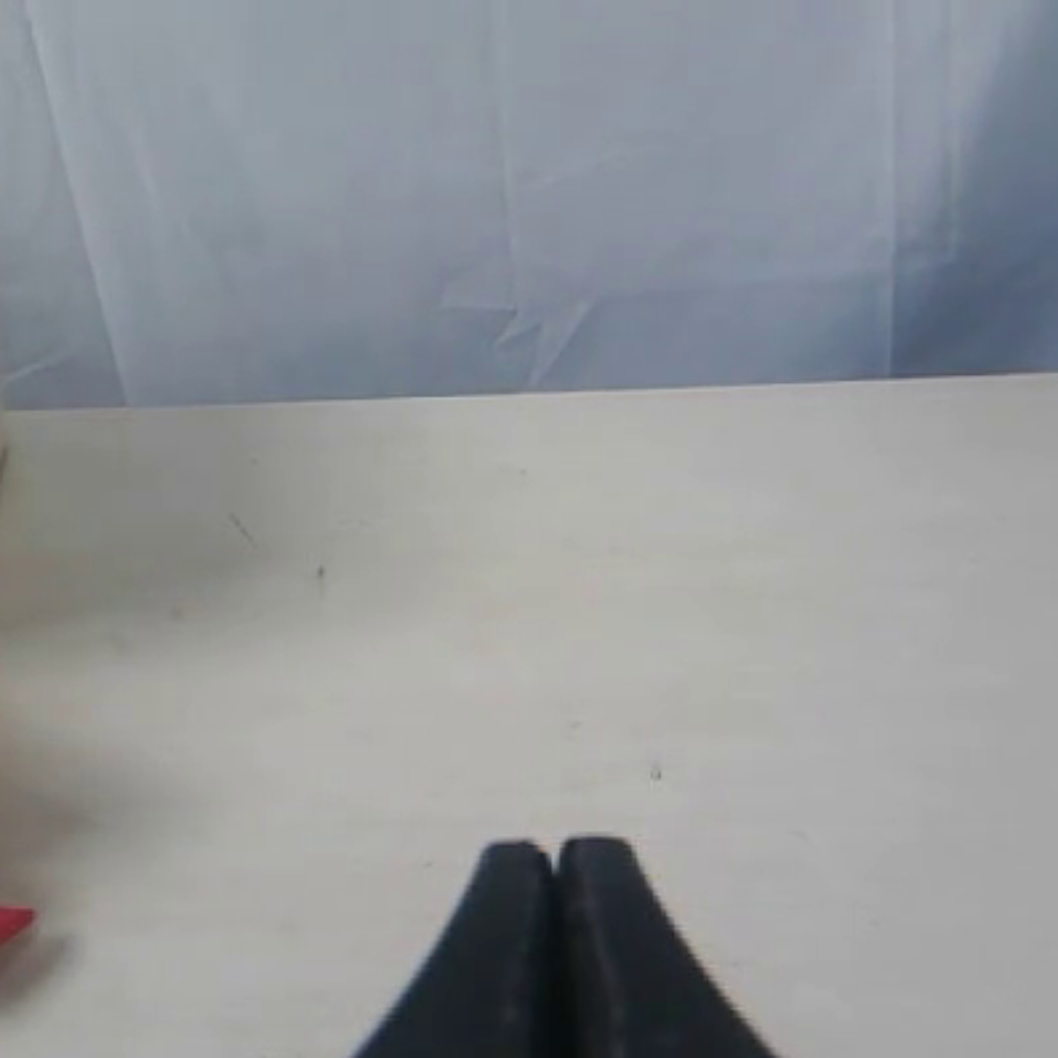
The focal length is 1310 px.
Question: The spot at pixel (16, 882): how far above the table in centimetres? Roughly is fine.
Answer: 0

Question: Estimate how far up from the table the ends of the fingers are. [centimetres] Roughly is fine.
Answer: 18

